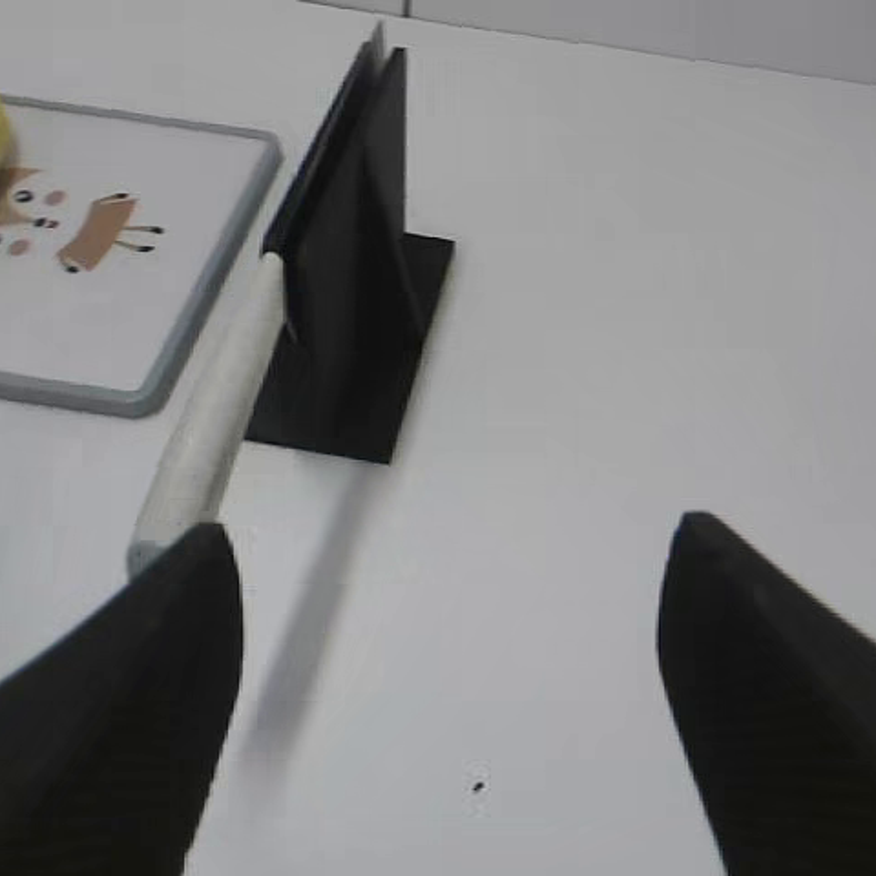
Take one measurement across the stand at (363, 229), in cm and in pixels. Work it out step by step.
Actual size ≈ 17.8 cm
Endpoints: (298, 449), (406, 85)
Apparent size = √((406 - 298)² + (449 - 85)²) = 380 px
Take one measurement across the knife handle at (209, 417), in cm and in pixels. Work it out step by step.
Actual size ≈ 1.9 cm
Endpoints: (187, 408), (244, 431)
Apparent size = √((244 - 187)² + (431 - 408)²) = 61 px
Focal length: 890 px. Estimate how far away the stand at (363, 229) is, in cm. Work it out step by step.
Depth = focal length · actual size / apparent size = 890 · 17.8 / 380 = 41.7 cm
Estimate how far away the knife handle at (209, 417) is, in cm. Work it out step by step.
Depth = focal length · actual size / apparent size = 890 · 1.9 / 61 = 27.7 cm
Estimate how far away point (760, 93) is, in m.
0.61
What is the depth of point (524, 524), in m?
0.40
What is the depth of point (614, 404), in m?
0.44
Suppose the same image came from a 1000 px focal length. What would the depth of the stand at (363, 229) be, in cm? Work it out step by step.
Depth = focal length · actual size / apparent size = 1000 · 17.8 / 380 = 46.8 cm
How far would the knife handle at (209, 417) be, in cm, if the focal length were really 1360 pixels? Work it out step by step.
Depth = focal length · actual size / apparent size = 1360 · 1.9 / 61 = 42.4 cm
